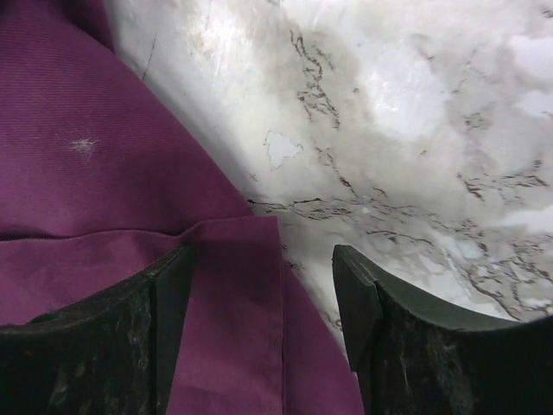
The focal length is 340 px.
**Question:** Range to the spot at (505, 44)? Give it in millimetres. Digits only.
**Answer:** 126

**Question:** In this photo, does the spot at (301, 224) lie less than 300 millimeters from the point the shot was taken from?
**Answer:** Yes

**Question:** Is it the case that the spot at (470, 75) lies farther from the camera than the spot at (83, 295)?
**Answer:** No

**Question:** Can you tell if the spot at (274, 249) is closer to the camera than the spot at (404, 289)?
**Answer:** No

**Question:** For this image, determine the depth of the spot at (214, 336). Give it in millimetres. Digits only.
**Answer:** 165

